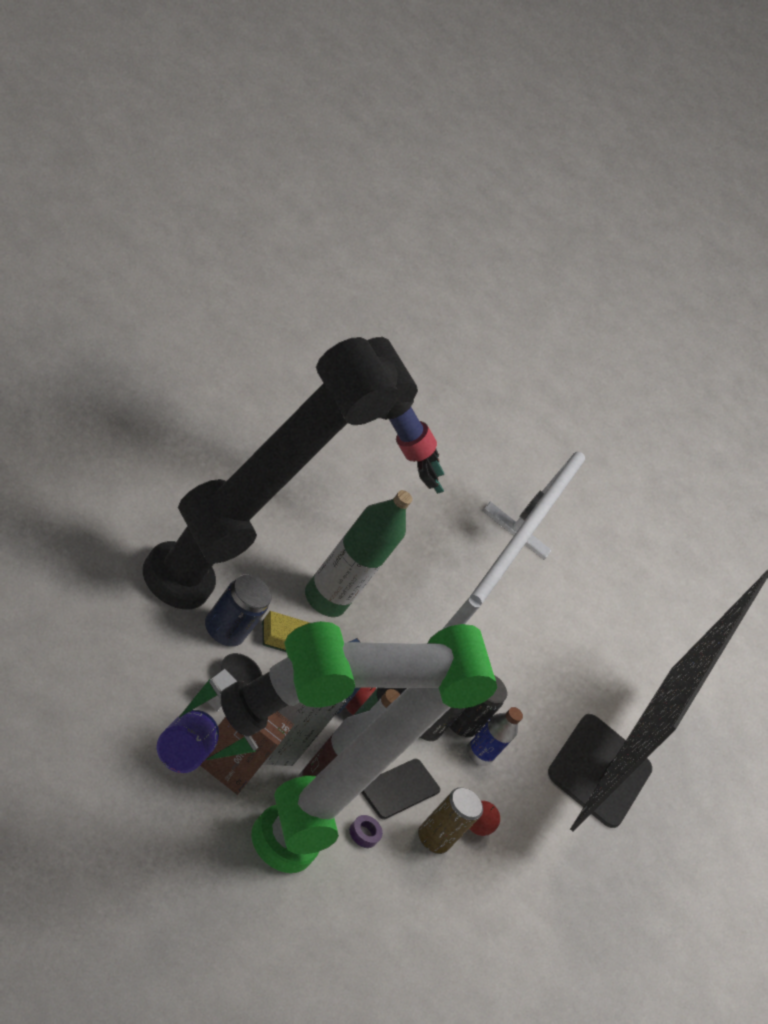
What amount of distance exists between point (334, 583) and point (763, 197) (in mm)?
2315

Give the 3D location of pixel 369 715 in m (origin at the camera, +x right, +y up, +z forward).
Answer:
(-0.024, -0.339, 3.957)

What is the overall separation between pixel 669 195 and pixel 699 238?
14.5cm

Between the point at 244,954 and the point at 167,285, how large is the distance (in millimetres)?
1523

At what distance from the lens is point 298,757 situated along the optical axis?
162.20 inches

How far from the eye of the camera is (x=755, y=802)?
4.673 m

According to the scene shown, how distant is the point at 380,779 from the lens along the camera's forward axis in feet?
13.813

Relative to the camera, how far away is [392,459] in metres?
4.789

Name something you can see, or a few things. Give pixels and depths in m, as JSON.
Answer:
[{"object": "bowl", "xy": [241, 667], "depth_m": 4.220}, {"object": "phone", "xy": [400, 789], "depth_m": 4.219}]

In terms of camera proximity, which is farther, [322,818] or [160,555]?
[160,555]

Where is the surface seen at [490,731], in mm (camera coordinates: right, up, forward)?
(193, -399, 4315)

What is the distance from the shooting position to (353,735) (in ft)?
13.026

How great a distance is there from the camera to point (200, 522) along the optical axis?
412.6 cm

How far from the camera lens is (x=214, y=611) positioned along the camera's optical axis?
4.216m

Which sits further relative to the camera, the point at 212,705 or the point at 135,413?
the point at 135,413

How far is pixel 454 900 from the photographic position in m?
4.128

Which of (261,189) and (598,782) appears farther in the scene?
(261,189)

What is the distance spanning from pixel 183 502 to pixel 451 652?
709mm
